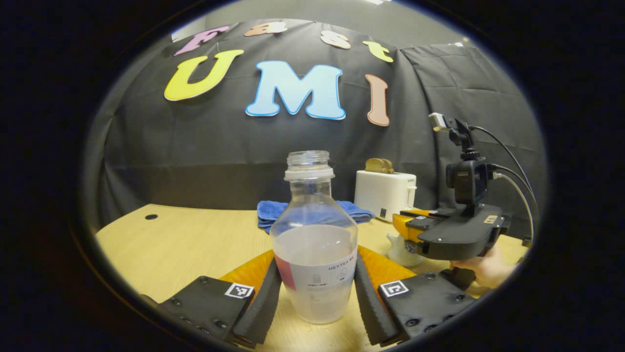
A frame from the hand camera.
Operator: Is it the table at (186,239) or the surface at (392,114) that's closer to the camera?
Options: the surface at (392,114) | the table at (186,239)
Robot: the table at (186,239)
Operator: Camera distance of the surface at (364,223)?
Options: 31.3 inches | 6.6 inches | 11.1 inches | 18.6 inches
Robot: 18.6 inches
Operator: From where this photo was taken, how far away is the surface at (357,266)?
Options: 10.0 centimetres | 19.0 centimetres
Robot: 10.0 centimetres
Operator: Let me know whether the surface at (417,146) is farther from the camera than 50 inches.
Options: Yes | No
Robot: No
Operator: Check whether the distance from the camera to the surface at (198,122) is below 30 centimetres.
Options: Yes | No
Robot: No
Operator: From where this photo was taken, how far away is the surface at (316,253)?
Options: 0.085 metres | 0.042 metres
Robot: 0.085 metres
